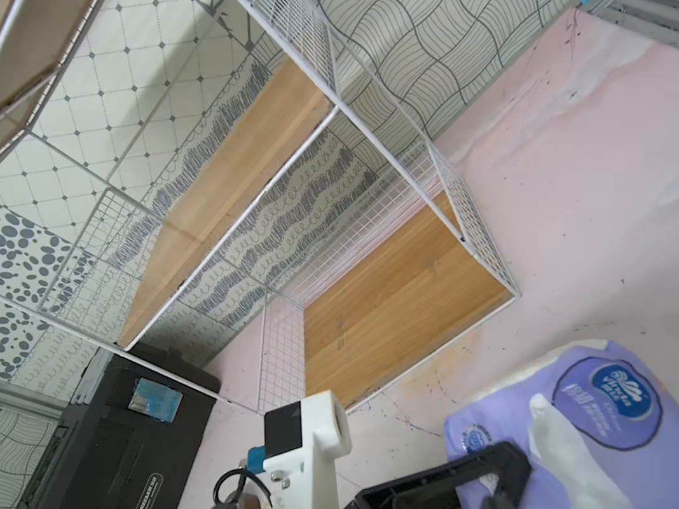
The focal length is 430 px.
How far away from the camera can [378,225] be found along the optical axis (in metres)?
0.638

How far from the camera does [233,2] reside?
1.817 ft

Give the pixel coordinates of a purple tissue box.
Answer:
(675,502)

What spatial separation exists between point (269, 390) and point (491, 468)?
0.482 metres

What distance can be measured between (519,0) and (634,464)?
1.935 feet

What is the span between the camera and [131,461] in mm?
635

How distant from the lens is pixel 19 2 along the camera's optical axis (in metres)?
0.239

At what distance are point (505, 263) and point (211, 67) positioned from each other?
445 millimetres

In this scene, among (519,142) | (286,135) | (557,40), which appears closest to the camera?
(286,135)

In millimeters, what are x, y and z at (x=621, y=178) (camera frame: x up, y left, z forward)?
(64, -258, 383)

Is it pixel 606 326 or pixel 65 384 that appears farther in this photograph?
pixel 65 384

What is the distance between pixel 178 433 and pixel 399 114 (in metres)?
0.590

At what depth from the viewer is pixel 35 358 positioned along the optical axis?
84.2 cm

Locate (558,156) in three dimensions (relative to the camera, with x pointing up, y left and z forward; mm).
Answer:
(96, -234, 451)

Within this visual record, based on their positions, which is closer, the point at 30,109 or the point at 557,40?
the point at 30,109

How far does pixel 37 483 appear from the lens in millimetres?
646

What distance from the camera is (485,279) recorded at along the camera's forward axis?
0.423 metres

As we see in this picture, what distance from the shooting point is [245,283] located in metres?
0.802
